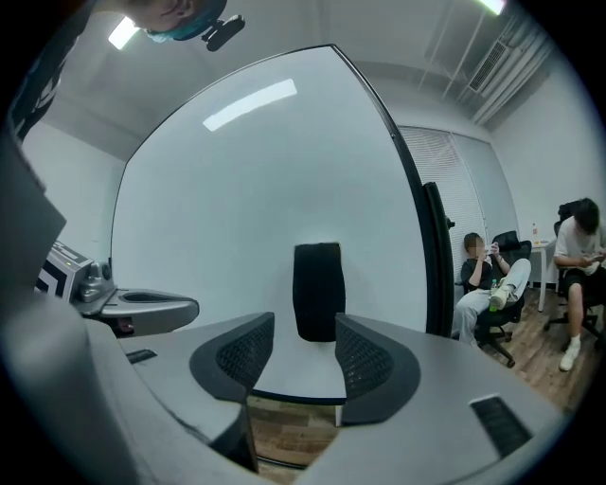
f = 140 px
the eraser at column 318, row 289 range from camera = 140mm
estimated depth of the spot at pixel column 347, row 278 = 174mm
camera-to-spot at pixel column 268, row 244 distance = 198mm
